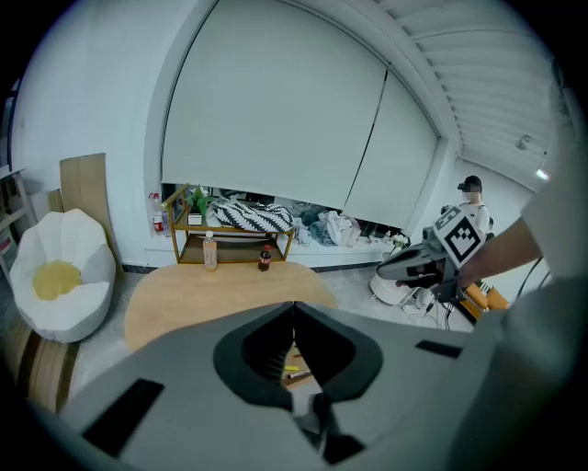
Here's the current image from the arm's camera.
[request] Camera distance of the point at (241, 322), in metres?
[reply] Close to 0.073 metres.
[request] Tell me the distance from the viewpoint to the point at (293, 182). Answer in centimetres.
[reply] That's 117.0 centimetres.
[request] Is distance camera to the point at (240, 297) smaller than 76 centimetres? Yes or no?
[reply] Yes
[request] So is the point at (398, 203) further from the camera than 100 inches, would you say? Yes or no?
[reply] No
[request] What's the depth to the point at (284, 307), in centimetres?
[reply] It's roughly 9.7 centimetres from the lens.
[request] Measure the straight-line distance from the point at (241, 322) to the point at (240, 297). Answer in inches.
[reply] It's about 24.0 inches.
